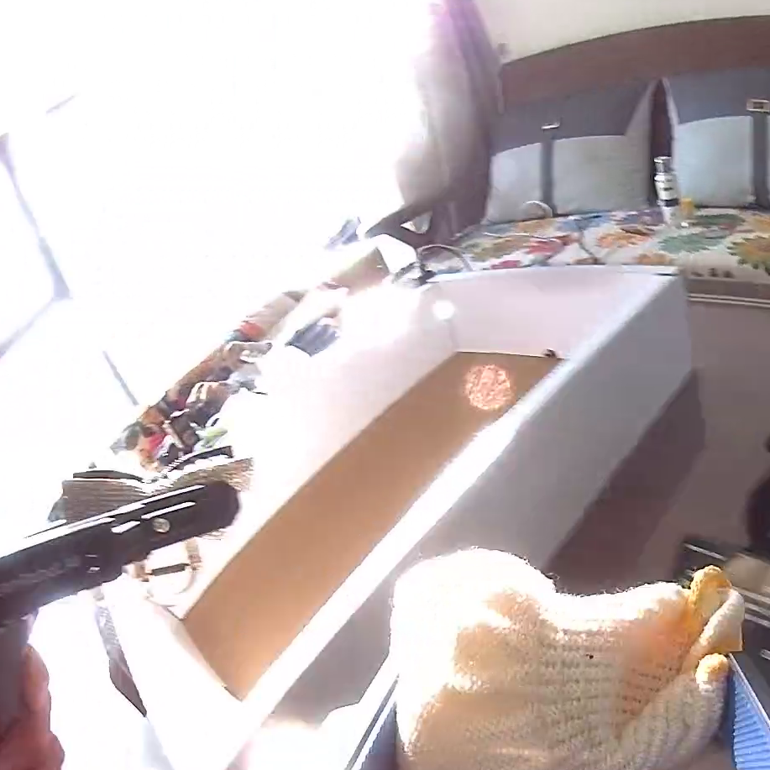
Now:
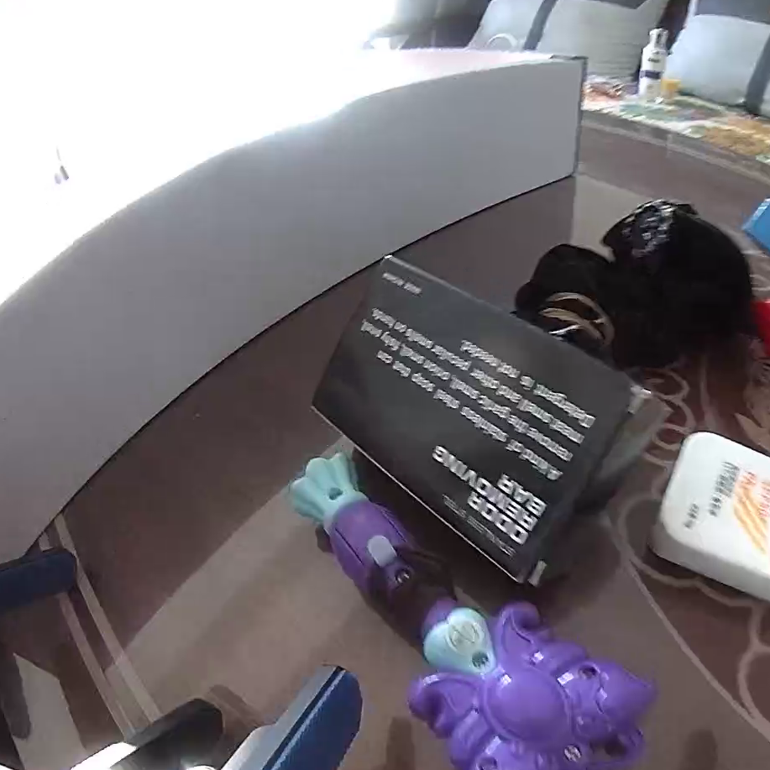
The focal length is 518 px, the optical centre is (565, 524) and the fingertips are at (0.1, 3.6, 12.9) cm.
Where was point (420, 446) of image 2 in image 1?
[753, 653]
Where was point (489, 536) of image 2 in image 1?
out of view
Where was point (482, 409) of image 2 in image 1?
out of view
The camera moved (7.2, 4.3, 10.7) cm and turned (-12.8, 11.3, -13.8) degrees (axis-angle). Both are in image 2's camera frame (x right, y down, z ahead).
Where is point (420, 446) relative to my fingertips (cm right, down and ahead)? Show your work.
In image 1: (753, 653)
Lens distortion: too large to triangulate
Depth ≈ 14.1 cm
Right of the camera ≈ -4.1 cm
Down from the camera ≈ -2.2 cm
From the fingertips = (right, down, depth) - fingertips = (-4.1, -2.2, 14.1) - (0.1, 3.6, 12.9) = (-4.2, -5.8, 1.2) cm
Between the fingers? no
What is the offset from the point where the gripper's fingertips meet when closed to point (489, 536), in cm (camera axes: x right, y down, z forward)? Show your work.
In image 1: out of view, so can't triangulate
Depth ≈ 13.3 cm
Right of the camera = (x - centre x) · depth / focal length = (489 - 565) · 13.3 / 518 = -2.0 cm
Down from the camera = (y - centre y) · depth / focal length = (536 - 524) · 13.3 / 518 = 0.3 cm
From the fingertips = (right, down, depth) - fingertips = (-2.0, 0.3, 13.3) - (0.1, 3.6, 12.9) = (-2.1, -3.3, 0.4) cm
Between the fingers? no
